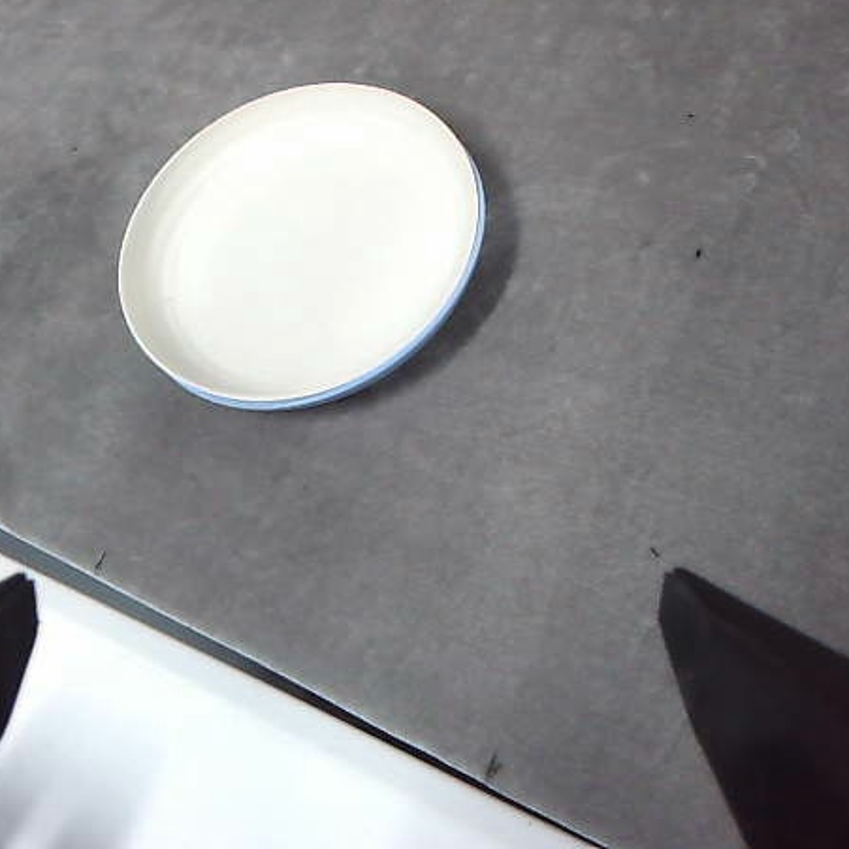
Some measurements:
> The white plate at (302, 245) sideways from the fingers: how far?
2.6 cm left.
> How much reach is still needed along the approach axis to get level with the white plate at (302, 245)?
37.4 cm.
